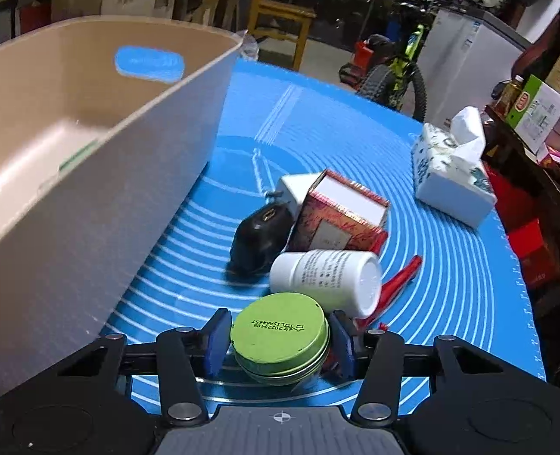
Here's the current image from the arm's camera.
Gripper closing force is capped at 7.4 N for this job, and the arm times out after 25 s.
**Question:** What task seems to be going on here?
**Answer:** Picking up small items, maybe to put in the container

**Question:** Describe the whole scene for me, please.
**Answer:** A black gripper is at the bottom of the view with a round, green-topped object between its fingers, above a blue cloth with a white leafy pattern. Behind it is a small cluster of items, including a white cylinder, a dark red and white box and a shiny black object. A large open container with a pale interior fills the left side, and a white tissue box sits further back on the right.

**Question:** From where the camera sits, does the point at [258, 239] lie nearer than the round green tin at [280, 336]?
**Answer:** No.

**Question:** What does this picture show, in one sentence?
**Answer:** A gripper's-eye view of a table with a blue patterned cloth, a group of small objects in the middle and a big open container on the left.

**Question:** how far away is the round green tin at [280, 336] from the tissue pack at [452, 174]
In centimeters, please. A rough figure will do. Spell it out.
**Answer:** Twenty-eight centimetres.

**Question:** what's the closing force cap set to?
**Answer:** The closing force is capped at 7.4 N.

